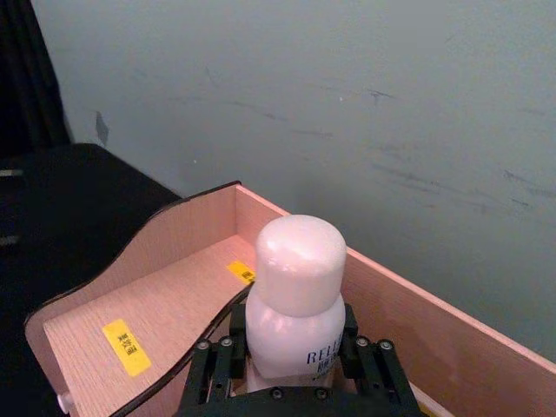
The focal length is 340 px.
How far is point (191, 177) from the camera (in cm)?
53.0
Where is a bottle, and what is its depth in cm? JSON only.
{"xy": [294, 308], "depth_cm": 12.3}
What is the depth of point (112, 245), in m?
0.453
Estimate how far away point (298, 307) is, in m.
0.122
